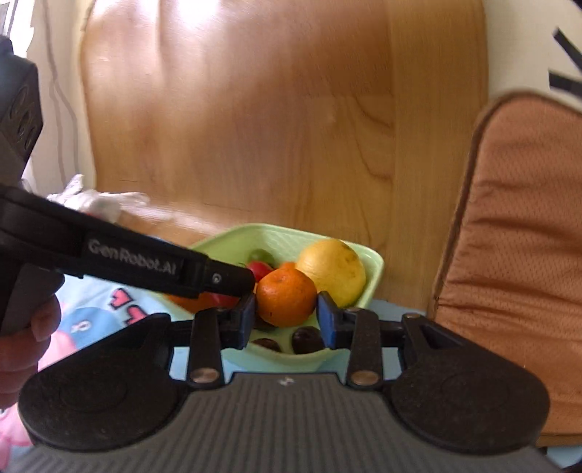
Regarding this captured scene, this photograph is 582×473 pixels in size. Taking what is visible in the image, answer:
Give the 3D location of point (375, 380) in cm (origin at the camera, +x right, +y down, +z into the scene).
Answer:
(2.2, 3.5, 5.4)

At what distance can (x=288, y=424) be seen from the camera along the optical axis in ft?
0.138

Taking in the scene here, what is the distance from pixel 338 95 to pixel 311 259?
15.6 cm

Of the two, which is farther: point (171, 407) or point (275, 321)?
point (275, 321)

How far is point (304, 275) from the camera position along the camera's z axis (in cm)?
13.8

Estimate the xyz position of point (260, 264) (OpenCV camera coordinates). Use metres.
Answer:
(-0.024, 0.032, 0.279)

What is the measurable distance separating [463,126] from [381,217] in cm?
12.9

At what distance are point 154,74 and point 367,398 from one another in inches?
17.87

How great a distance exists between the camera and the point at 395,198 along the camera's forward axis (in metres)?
0.257

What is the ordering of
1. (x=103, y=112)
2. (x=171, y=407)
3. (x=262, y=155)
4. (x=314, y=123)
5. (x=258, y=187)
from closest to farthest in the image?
1. (x=171, y=407)
2. (x=314, y=123)
3. (x=262, y=155)
4. (x=258, y=187)
5. (x=103, y=112)

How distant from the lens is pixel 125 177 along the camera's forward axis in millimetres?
485

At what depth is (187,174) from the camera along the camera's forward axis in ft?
1.255

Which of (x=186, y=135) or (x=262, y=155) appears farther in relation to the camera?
(x=186, y=135)

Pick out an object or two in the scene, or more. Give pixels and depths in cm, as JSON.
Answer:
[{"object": "yellow citrus", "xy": [333, 271], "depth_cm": 22.5}, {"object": "crumpled white plastic bag", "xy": [94, 200], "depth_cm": 37.7}, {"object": "bowl", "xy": [375, 263], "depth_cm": 24.3}]

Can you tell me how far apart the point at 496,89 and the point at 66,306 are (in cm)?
49.2

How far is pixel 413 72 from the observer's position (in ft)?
0.611

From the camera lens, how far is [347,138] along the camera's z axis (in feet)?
0.826

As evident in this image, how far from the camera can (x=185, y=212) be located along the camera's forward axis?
0.416 metres
